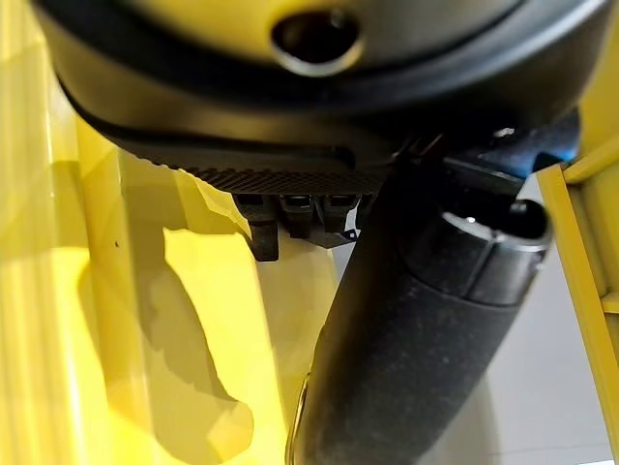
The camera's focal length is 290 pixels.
the spot at (98, 242) observed depth: 0.090 m
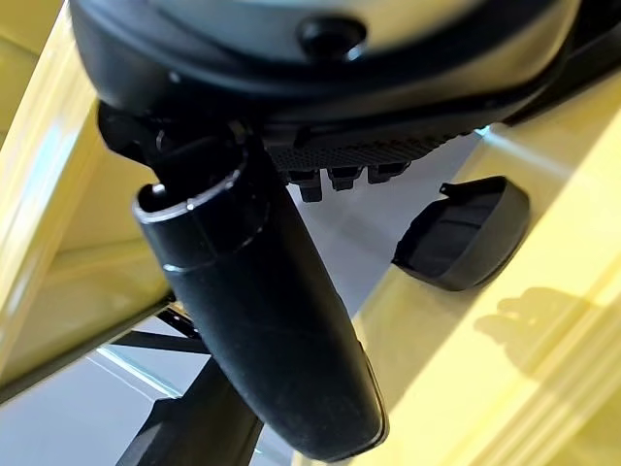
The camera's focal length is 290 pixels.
the spot at (343, 440) observed depth: 0.089 m
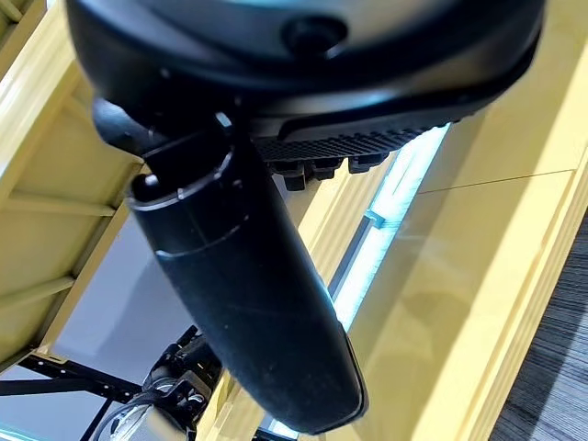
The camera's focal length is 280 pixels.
the spot at (388, 123) observed depth: 0.067 m
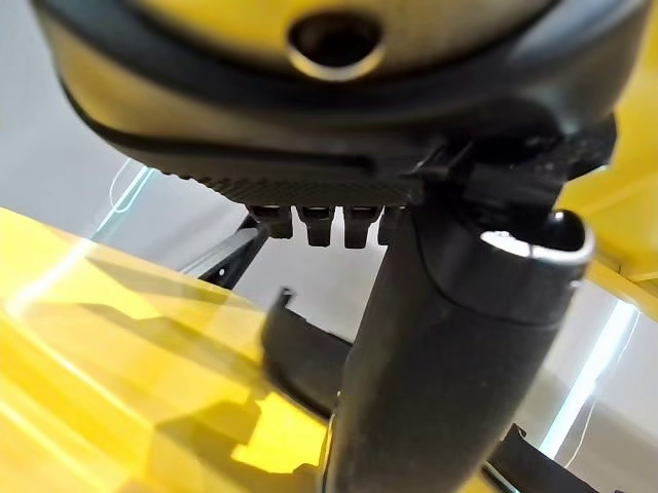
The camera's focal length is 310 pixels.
the spot at (118, 442) observed depth: 0.092 m
